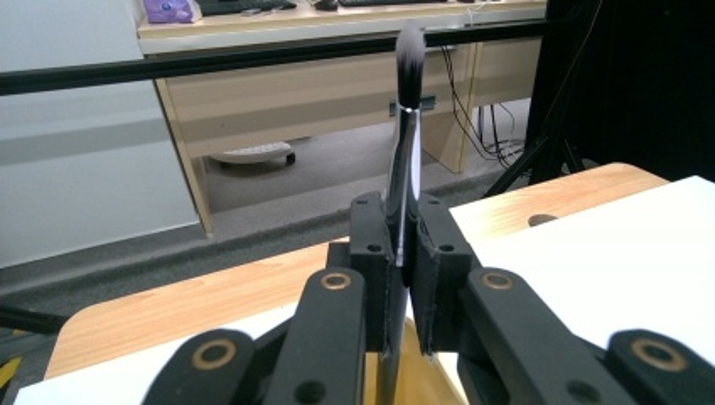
Operator: Give the 3D distance separating the brush at (407, 127) and the spot at pixel (665, 240).
1. 29.5 inches
2. 47.3 inches
3. 18.4 inches
Robot: 3.
Operator: Give the 3D distance separating the spot at pixel (48, 321) and the spot at pixel (533, 97).
1. 68.3 inches
2. 125.7 inches
Robot: 1.
Operator: Give the 3D distance separating the spot at pixel (469, 171) and the spot at pixel (582, 313).
1. 38.4 inches
2. 62.1 inches
3. 100.4 inches
4. 162.3 inches
Robot: 2.
Operator: Give the 3D distance separating the spot at pixel (21, 174) and the spot at pixel (602, 154).
1. 44.4 inches
2. 78.9 inches
3. 140.1 inches
Robot: 2.
Operator: What's the distance from my viewpoint to the spot at pixel (469, 171)?
1. 142.9 inches
2. 72.6 inches
3. 281.1 inches
Robot: 2.
Operator: i need the depth for the brush at (407, 127)
1. 1.9 inches
2. 6.2 inches
3. 3.4 inches
4. 11.3 inches
Robot: 3.
Operator: The spot at pixel (602, 154) or the spot at pixel (48, 321): which one is farther away from the camera?
1. the spot at pixel (602, 154)
2. the spot at pixel (48, 321)
Robot: 1.
Operator: distance camera the spot at pixel (21, 174)
1. 42.7 inches
2. 20.3 inches
3. 9.7 inches
4. 4.6 inches
Robot: 1.
